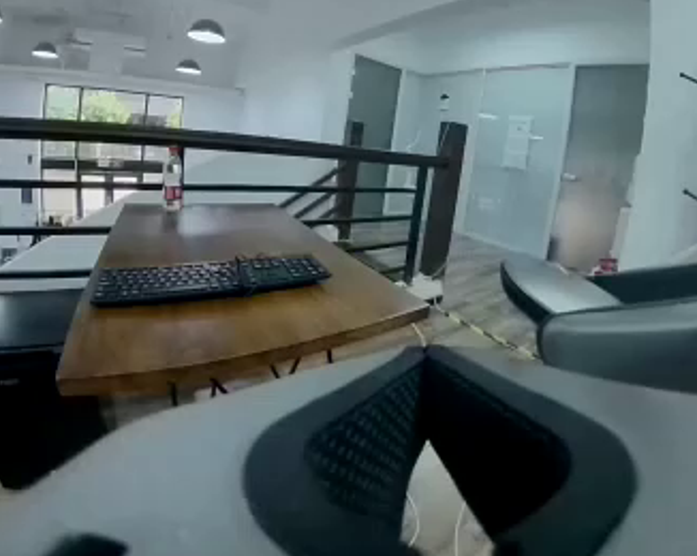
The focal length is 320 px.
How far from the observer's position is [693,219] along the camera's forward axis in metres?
0.889

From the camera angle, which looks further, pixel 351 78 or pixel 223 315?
pixel 351 78

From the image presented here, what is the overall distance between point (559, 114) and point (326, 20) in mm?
3028

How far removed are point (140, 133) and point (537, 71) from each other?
4013mm

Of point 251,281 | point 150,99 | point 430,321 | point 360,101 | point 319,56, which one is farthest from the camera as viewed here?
point 150,99

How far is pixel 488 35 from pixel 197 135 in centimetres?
409.2

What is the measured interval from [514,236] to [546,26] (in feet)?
8.847

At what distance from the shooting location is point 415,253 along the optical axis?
2.376m

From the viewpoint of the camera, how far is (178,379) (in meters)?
0.431

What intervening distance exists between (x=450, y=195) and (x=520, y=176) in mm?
1993

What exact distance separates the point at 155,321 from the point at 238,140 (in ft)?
3.432

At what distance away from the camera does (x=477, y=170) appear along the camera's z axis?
3.953m

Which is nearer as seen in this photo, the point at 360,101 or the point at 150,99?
the point at 360,101

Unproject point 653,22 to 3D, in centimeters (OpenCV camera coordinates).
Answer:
(136.3, -110.0, 74.8)

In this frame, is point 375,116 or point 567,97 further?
point 375,116

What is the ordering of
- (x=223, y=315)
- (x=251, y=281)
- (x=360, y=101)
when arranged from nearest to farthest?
(x=223, y=315)
(x=251, y=281)
(x=360, y=101)

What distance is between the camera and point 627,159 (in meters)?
2.418

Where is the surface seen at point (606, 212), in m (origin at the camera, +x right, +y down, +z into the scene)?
(2.761, -0.584, 2.760)

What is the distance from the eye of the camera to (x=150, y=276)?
1.949ft

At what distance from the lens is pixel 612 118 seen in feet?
7.910

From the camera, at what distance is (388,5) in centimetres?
214.8

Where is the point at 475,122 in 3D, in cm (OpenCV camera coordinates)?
(170.4, -208.1, 379.6)

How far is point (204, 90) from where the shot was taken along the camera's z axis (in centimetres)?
698.0
